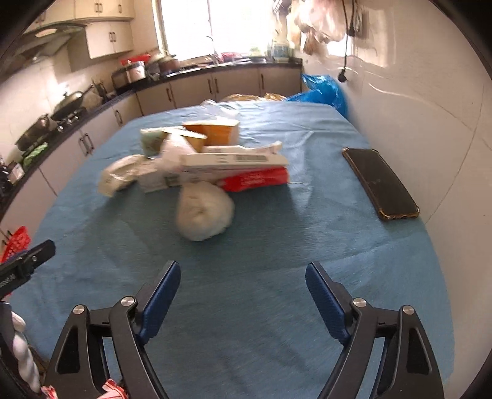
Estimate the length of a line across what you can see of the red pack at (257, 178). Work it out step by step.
Actual span ≈ 7.5 cm
Endpoints: (220, 185), (288, 174)
Apparent span = √((288 − 220)² + (185 − 174)²) = 69 px
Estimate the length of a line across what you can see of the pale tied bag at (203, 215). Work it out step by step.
Actual span ≈ 6.0 cm
Endpoints: (201, 240), (208, 182)
Apparent span = √((208 − 201)² + (240 − 182)²) = 58 px
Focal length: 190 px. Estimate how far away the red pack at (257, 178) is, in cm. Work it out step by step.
Depth = focal length × actual span / apparent span = 190 × 7.5 / 69 = 20.7 cm
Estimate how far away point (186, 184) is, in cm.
18.6
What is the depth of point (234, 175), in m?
0.199
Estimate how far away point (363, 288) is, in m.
0.138
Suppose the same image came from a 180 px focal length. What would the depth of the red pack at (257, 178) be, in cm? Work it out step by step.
Depth = focal length × actual span / apparent span = 180 × 7.5 / 69 = 19.6 cm
